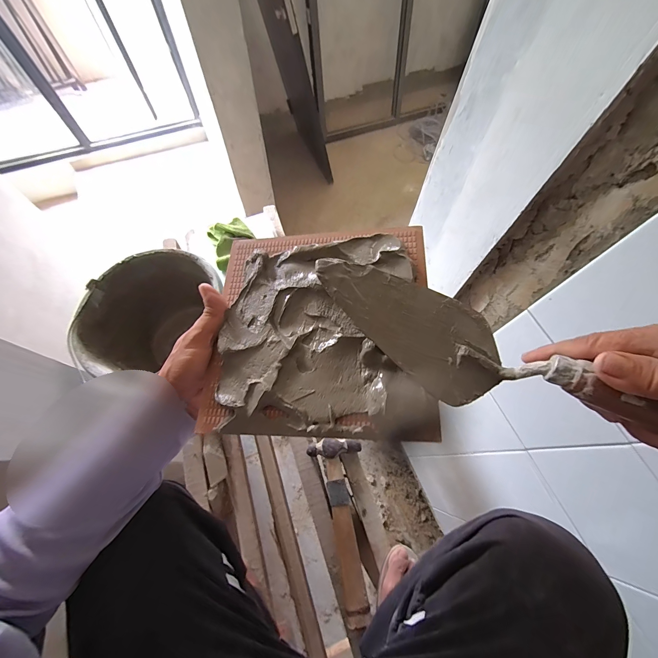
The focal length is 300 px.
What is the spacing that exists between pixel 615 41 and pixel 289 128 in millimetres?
2254

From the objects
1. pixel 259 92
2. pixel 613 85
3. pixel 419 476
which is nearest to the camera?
pixel 613 85

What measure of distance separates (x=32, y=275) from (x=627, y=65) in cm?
159.4

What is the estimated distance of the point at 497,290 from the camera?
482 millimetres

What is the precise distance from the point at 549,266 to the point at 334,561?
599mm

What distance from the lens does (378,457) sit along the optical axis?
1394 mm

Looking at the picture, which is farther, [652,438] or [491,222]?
[491,222]

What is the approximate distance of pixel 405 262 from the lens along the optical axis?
271 mm

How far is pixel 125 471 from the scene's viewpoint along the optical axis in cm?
25.4

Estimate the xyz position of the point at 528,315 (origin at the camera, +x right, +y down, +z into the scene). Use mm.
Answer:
(289, -19, 434)

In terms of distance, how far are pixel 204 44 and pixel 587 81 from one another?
1.00m

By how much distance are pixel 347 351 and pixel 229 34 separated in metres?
1.08

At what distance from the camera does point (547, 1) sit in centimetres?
27.2

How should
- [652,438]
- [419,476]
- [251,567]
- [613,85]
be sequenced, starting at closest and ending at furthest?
[652,438]
[613,85]
[251,567]
[419,476]

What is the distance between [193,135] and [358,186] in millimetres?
1279

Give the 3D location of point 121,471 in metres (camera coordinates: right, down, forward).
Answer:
(-0.174, 0.120, 0.251)

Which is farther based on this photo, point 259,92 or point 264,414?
point 259,92

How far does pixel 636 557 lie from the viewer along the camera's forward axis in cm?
43.7

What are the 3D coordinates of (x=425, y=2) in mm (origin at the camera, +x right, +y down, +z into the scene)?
(618, -2096, 1925)

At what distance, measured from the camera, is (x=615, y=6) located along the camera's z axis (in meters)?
0.23

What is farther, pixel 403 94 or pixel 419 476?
pixel 403 94

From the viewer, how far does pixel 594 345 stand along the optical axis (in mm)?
198

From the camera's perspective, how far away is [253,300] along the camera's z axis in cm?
28.8
